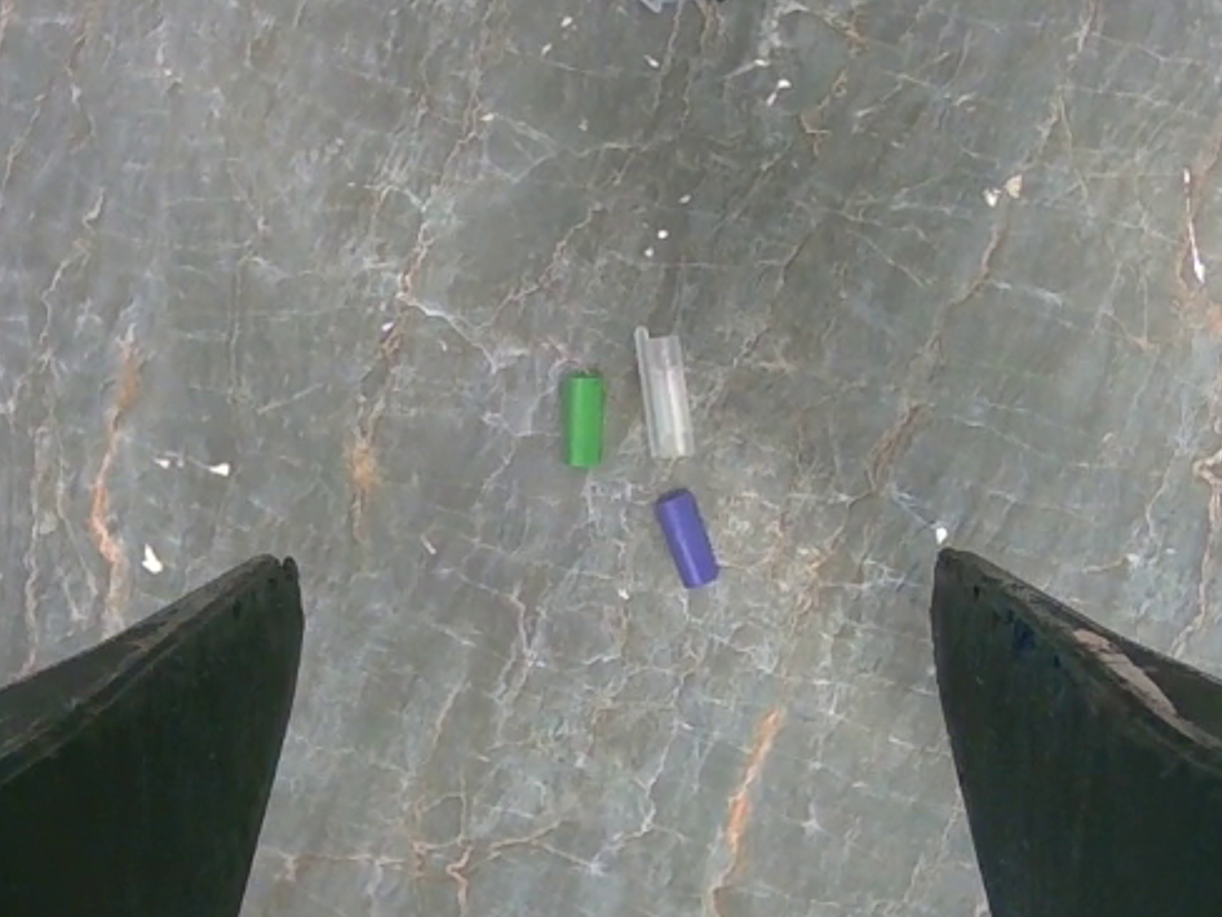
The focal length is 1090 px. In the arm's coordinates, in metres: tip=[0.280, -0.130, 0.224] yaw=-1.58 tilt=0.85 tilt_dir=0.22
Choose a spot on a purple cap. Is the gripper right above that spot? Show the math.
Purple cap: pixel (684, 534)
Going straight down, the gripper lands at: (777, 451)
Offset right in the picture: about -0.029 m
Offset up in the picture: about -0.027 m
Picture right, in the arm's axes = (cos(yaw), sin(yaw)) = (cos(-1.58), sin(-1.58)) = (-0.009, -1.000)
Picture up, in the arm's axes = (-sin(yaw), cos(yaw)) = (1.000, -0.009)
Move = offset right * picture right + offset up * picture up = -0.029 * (-0.009, -1.000) + (-0.027) * (1.000, -0.009) = (-0.027, 0.029) m
Target = tip + move = (0.280, -0.130) + (-0.027, 0.029) = (0.253, -0.101) m
Length of the move = sqrt((-0.027)^2 + 0.029^2) = 0.040 m
Lined up (within 0.02 m)? 0.040 >= 0.02, so no
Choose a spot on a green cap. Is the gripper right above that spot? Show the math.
Green cap: pixel (582, 384)
Going straight down, the gripper lands at: (777, 451)
Offset right in the picture: about -0.062 m
Offset up in the picture: about 0.022 m
Picture right, in the arm's axes = (cos(yaw), sin(yaw)) = (cos(-1.58), sin(-1.58)) = (-0.009, -1.000)
Picture up, in the arm's axes = (-sin(yaw), cos(yaw)) = (1.000, -0.009)
Move = offset right * picture right + offset up * picture up = -0.062 * (-0.009, -1.000) + 0.022 * (1.000, -0.009) = (0.023, 0.062) m
Target = tip + move = (0.280, -0.130) + (0.023, 0.062) = (0.303, -0.068) m
Length of the move = sqrt(0.023^2 + 0.062^2) = 0.066 m
Lined up (within 0.02 m)? 0.066 >= 0.02, so no
